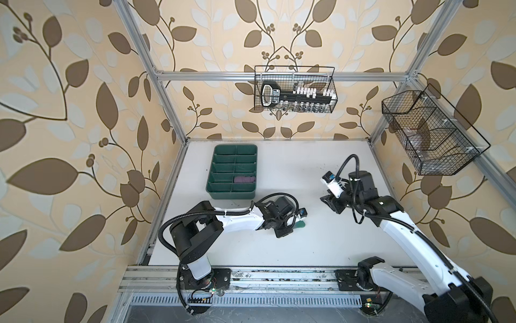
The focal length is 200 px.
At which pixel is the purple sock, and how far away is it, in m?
(238, 179), 0.982 m
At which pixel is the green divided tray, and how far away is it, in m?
(232, 175), 0.982 m
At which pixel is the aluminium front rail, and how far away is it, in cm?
(135, 279), 76.6 cm
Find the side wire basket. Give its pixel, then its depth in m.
(436, 140), 0.747 m
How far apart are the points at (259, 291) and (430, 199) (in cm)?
79.9
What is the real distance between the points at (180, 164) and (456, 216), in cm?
126.8
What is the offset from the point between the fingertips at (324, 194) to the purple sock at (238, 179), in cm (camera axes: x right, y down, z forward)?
-37.1, -4.5, 18.1
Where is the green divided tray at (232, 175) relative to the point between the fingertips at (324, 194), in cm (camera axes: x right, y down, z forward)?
-40.2, -6.1, 18.1
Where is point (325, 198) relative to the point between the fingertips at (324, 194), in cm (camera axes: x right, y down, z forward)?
-2.0, 0.0, -8.0
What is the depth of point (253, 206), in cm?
62.5
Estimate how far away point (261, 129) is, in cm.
121.1
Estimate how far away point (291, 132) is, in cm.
122.8
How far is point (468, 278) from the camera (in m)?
0.398
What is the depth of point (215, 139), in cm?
125.5
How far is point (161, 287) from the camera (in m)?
0.733
